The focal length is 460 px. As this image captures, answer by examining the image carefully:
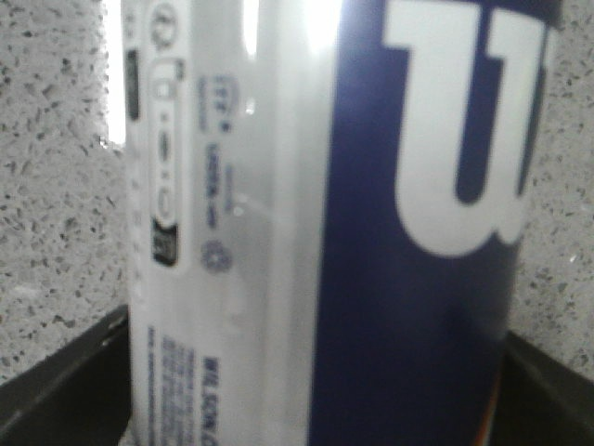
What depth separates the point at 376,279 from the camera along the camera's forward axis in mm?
61

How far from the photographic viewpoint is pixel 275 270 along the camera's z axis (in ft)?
0.20

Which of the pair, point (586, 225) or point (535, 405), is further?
point (586, 225)

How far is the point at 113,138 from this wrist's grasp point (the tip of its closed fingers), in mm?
71

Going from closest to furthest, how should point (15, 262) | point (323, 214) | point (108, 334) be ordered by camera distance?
point (323, 214) < point (108, 334) < point (15, 262)

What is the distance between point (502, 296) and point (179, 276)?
0.06 meters

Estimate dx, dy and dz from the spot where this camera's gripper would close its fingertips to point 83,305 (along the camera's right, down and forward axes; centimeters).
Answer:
(-6.2, -0.6, 1.3)

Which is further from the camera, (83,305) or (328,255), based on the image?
(83,305)

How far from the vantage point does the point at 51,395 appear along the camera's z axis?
0.246 ft

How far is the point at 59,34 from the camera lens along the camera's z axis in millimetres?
113

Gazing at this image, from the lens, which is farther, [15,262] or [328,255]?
[15,262]

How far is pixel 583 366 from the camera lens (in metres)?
0.15

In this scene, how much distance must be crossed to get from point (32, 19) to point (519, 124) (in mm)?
111

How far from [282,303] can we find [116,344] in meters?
0.05

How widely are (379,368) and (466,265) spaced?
0.02 meters

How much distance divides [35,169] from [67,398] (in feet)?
0.21

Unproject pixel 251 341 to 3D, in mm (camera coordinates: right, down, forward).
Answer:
(-6, 18, 64)

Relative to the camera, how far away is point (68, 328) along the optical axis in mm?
130

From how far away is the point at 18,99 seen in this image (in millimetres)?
115

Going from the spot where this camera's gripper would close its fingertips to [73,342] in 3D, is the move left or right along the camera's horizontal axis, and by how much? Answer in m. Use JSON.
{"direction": "left", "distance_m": 0.047}

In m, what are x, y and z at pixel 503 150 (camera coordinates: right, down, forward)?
(0.030, -0.009, 0.065)

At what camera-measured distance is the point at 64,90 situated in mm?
116

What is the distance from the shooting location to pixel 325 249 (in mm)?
60

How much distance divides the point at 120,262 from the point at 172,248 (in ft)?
0.23

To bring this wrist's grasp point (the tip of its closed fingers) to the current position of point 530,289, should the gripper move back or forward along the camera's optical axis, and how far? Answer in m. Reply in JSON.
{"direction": "forward", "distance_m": 0.028}

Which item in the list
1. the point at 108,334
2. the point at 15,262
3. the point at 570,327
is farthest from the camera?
the point at 570,327

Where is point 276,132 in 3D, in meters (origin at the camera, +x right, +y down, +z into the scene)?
(-0.002, -0.010, 0.057)
